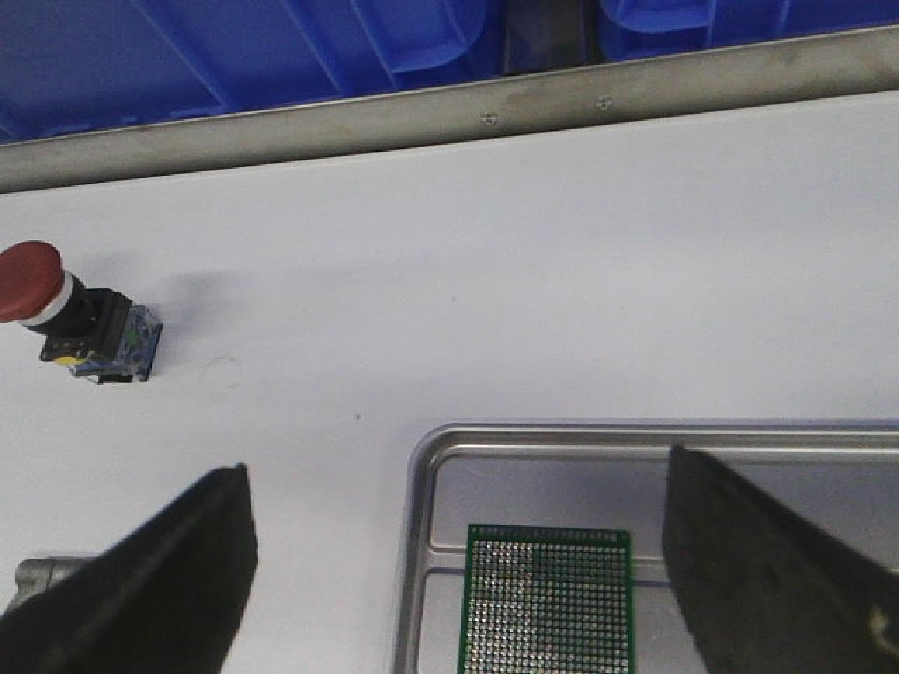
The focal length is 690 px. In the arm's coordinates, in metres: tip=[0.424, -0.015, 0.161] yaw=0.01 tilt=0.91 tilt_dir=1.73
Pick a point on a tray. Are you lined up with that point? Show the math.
Tray: at (541, 476)
Where the gripper would land if lowered vertically: (544, 626)
Offset right in the image ≈ 0.004 m
Offset up in the image ≈ 0.053 m
Image right, in the arm's axes = (cos(yaw), sin(yaw)) = (cos(0.01), sin(0.01)) = (1.000, 0.010)
Image up, in the arm's axes = (-sin(yaw), cos(yaw)) = (-0.010, 1.000)
Move = offset right × image right + offset up × image up = 0.004 × (1.000, 0.010) + 0.053 × (-0.010, 1.000) = (0.003, 0.053) m
Target = tip + move = (0.424, -0.015) + (0.003, 0.053) = (0.427, 0.038) m
Length of the move = √(0.003² + 0.053²) = 0.053 m
Lined up (within 0.02 m)? 0.053 ≥ 0.02, so no
